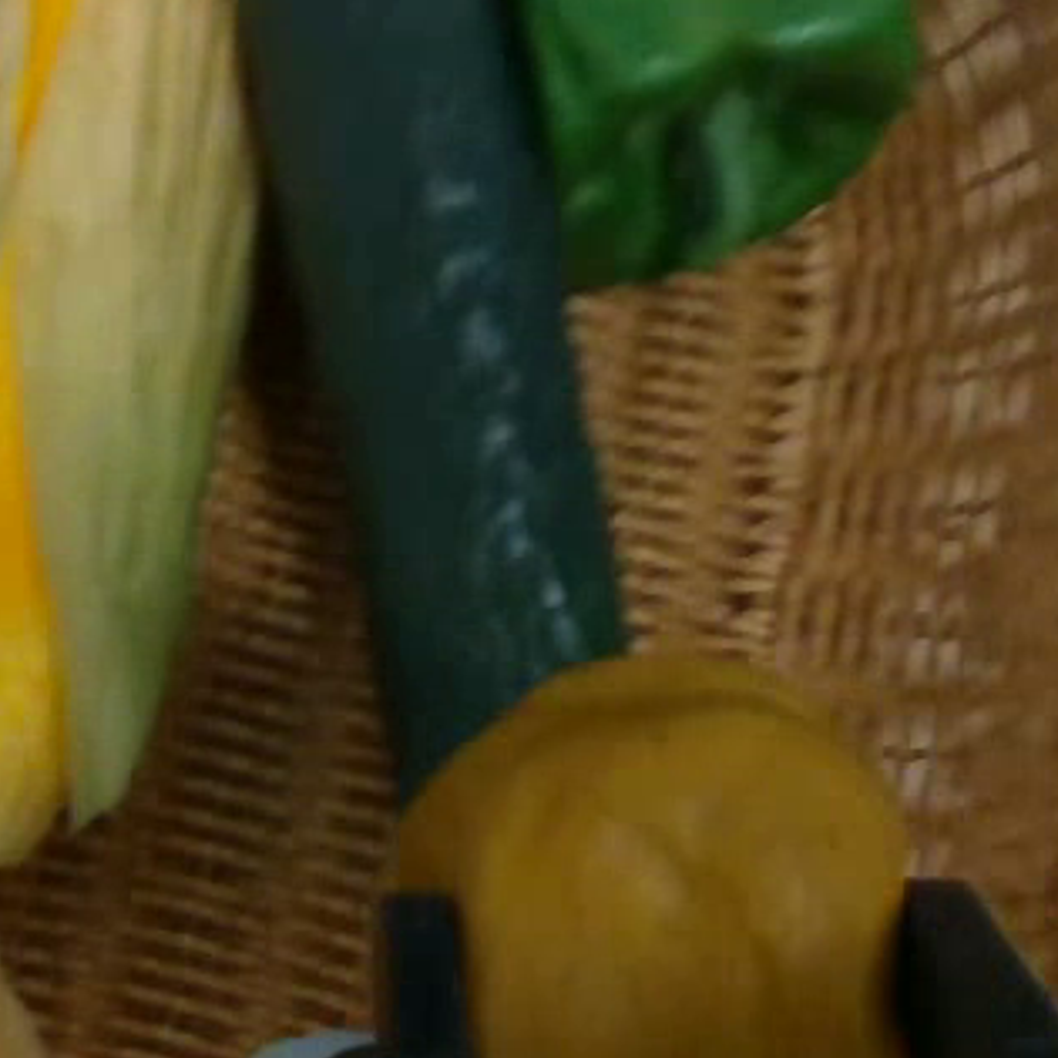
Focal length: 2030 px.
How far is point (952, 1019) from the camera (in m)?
0.172
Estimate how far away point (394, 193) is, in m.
0.299
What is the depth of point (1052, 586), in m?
0.305
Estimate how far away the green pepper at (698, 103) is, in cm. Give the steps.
True span ≈ 5.8 cm
Endpoints: (546, 127), (915, 69)
Span in pixels = √((915 - 546)² + (127 - 69)²) = 374 px
Distance from the camera = focal length · true span / span in pixels = 2030 · 5.8 / 374 = 31.5 cm
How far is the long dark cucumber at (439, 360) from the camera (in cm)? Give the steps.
True span ≈ 3.7 cm
Endpoints: (322, 384), (566, 335)
Span in pixels = √((566 - 322)² + (384 - 335)²) = 249 px
Distance from the camera = focal length · true span / span in pixels = 2030 · 3.7 / 249 = 30.2 cm
